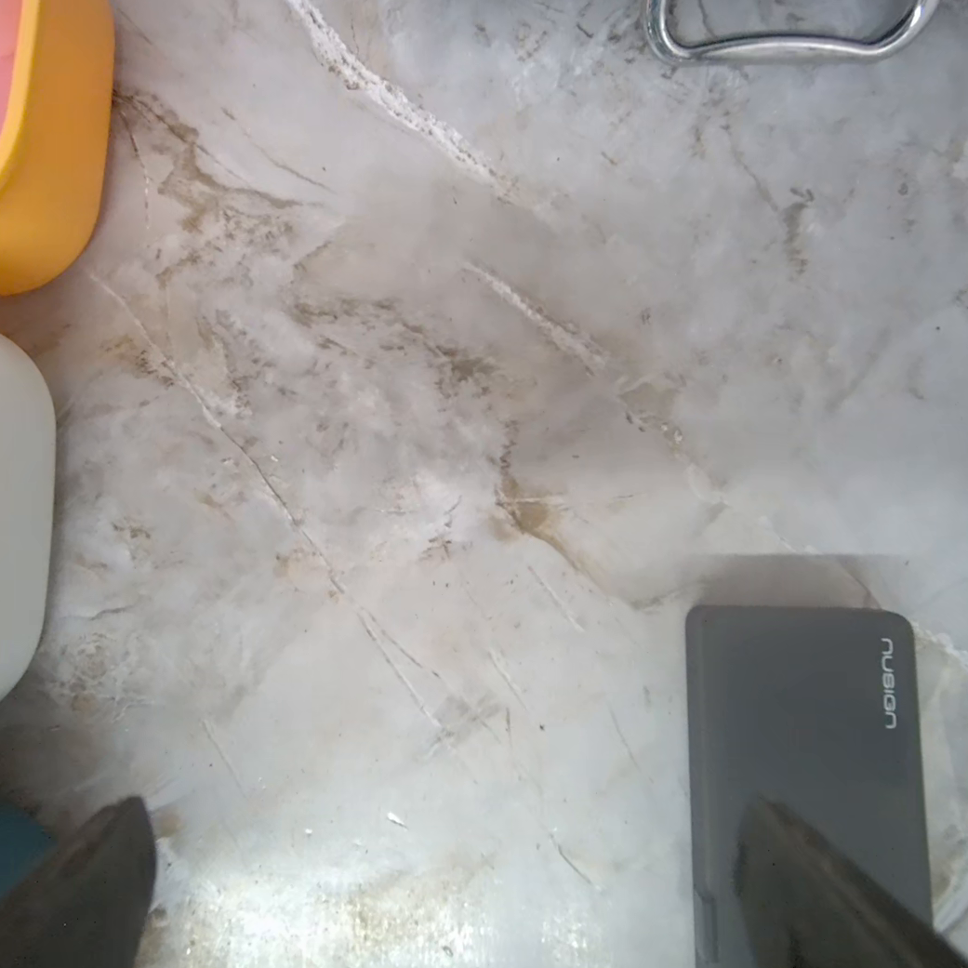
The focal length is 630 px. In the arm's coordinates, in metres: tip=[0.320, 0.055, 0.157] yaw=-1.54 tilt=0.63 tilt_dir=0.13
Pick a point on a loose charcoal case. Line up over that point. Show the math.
Loose charcoal case: pixel (803, 697)
Where the gripper would land: (474, 687)
Error right in the image ~ 0.110 m
Error up in the image ~ 0.003 m
Image right, in the arm's axes = (cos(yaw), sin(yaw)) = (cos(-1.54), sin(-1.54)) = (0.031, -1.000)
Image up, in the arm's axes = (-sin(yaw), cos(yaw)) = (1.000, 0.031)
Move = error right * image right + error up * image up = 0.110 * (0.031, -1.000) + 0.003 * (1.000, 0.031) = (0.006, -0.110) m
Target = tip + move = (0.320, 0.055) + (0.006, -0.110) = (0.326, -0.055) m
Length of the move = sqrt(0.006**2 + (-0.110)**2) = 0.110 m
Lined up before moving (within 0.02 m)? 0.110 >= 0.02, so no
